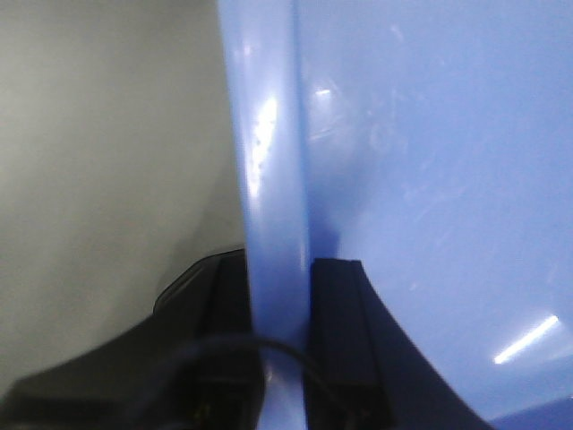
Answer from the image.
Estimate depth: the surface at (459, 308). Give it in cm. Round it. Answer in JSON.
Answer:
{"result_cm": 16}
The surface at (328, 38) — depth in cm? Round it. Answer in JSON.
Answer:
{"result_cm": 12}
Which is at less depth: the surface at (391, 233) or the surface at (183, 293)? Answer in JSON.
Answer:
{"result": "surface at (183, 293)"}
Report the depth value at the surface at (340, 142). Give it in cm. Round it. Answer in JSON.
Answer:
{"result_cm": 13}
Please tell me the depth of the surface at (243, 272) as seen from the camera. Give it in cm. Round it. Answer in JSON.
Answer:
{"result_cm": 10}
